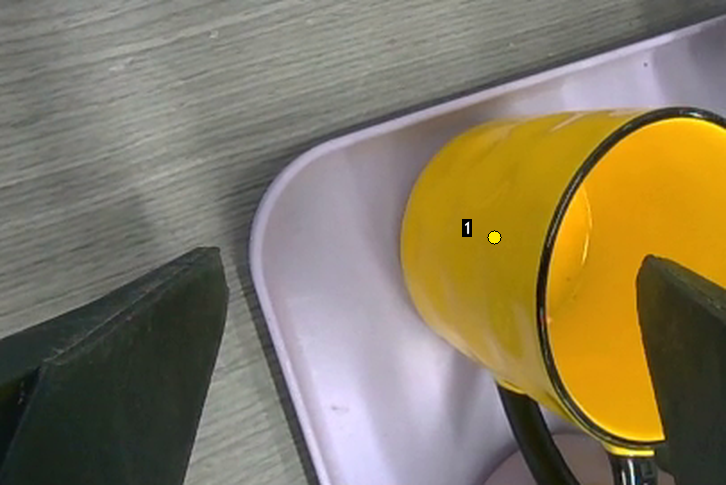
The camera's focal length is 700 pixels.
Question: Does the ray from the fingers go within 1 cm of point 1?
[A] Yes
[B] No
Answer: [B]

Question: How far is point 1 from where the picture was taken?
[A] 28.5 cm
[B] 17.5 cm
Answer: [B]

